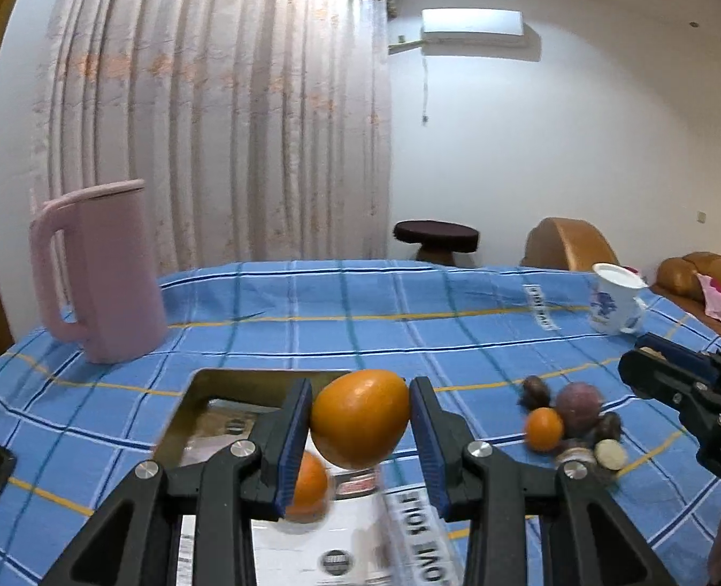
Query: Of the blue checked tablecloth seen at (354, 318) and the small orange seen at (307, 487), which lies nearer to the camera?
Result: The small orange.
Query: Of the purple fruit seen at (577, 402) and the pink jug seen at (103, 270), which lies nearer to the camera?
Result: The purple fruit.
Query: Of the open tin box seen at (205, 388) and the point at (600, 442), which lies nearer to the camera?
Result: The point at (600, 442).
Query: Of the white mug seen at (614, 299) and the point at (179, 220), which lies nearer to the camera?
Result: The white mug seen at (614, 299).
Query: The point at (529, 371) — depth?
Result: Approximately 34.3 cm.
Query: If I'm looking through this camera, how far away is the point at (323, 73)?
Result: Approximately 155.4 cm.
